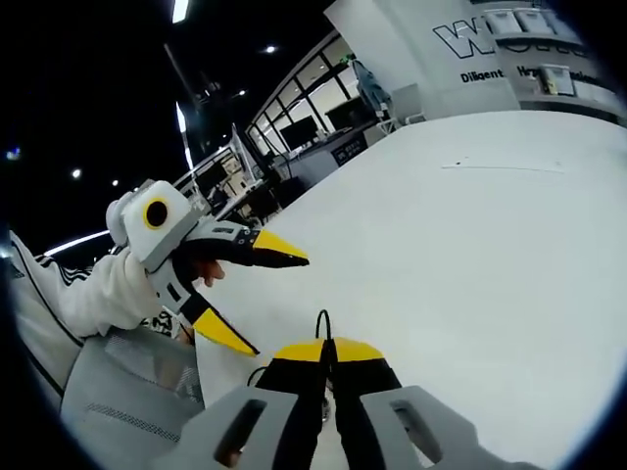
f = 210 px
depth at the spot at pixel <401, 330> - 6.3 in
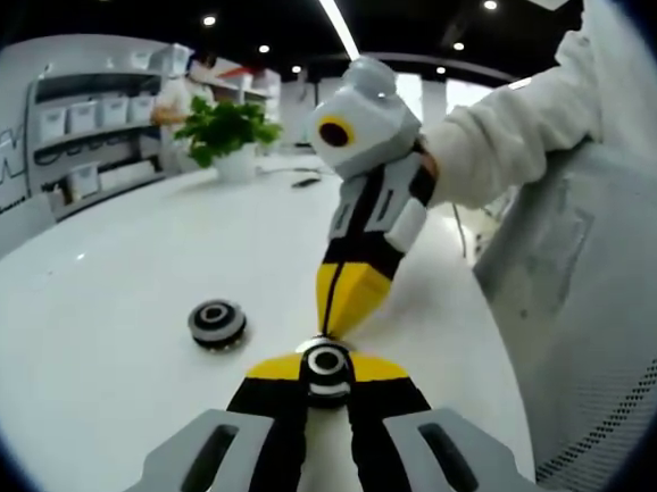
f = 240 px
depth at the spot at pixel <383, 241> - 5.6 in
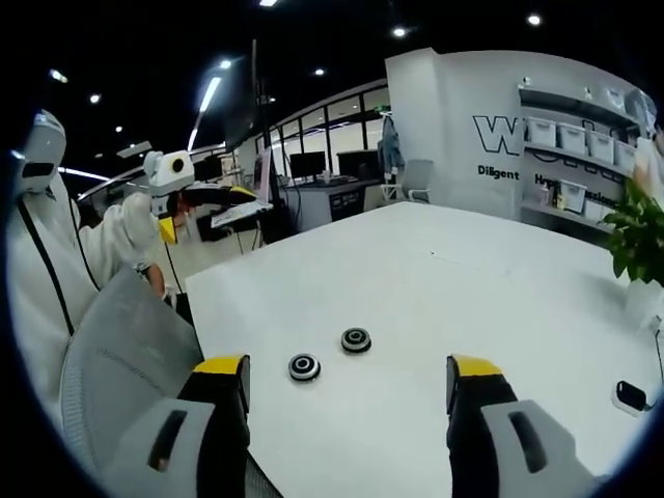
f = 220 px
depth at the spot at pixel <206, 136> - 162.0 in
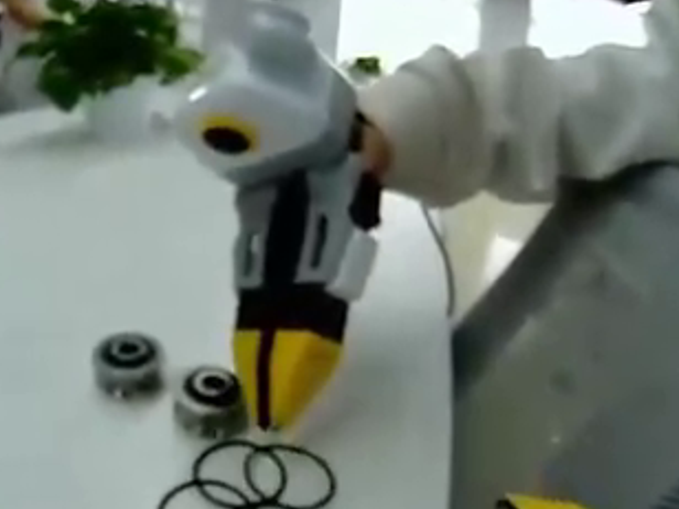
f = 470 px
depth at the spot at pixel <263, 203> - 9.9 in
